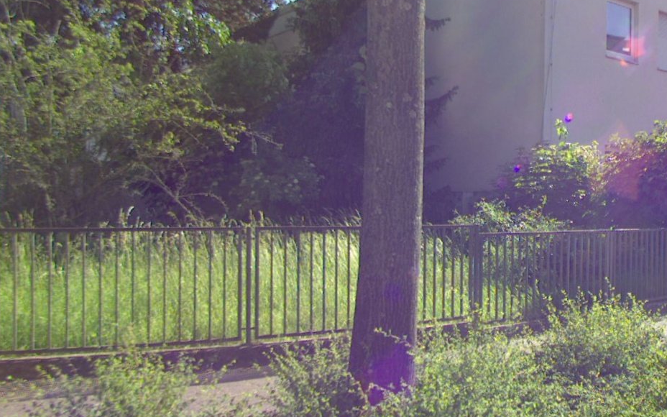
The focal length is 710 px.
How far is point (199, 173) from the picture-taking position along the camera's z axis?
13.5 meters

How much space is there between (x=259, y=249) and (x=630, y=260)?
22.3 feet

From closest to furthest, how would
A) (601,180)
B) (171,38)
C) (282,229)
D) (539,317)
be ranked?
(171,38)
(539,317)
(601,180)
(282,229)

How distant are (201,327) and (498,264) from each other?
14.7 ft

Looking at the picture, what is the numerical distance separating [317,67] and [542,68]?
5007 mm

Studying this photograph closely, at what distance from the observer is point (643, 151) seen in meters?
11.2

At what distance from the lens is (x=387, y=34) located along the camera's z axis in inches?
135

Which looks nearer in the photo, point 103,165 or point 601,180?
point 103,165

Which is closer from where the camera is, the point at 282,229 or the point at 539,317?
the point at 539,317

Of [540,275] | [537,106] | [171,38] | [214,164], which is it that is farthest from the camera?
[537,106]

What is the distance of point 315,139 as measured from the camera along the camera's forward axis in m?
14.2

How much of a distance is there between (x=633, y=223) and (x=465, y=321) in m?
5.11

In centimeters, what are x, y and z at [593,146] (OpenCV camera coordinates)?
(508, -118, 1336)

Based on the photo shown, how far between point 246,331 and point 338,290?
95 centimetres

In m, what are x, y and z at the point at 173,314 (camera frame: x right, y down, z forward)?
(-1.56, 1.02, 7.53)

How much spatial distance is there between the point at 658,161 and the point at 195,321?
302 inches

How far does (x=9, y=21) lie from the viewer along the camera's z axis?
1024cm

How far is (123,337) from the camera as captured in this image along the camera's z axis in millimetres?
6951

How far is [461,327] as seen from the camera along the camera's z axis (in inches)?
300

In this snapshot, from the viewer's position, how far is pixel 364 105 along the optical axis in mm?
14112

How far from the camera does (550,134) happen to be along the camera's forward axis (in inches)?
613

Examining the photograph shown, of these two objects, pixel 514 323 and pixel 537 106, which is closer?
pixel 514 323

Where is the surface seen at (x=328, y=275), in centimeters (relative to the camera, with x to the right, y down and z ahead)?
(-3, 73, 836)
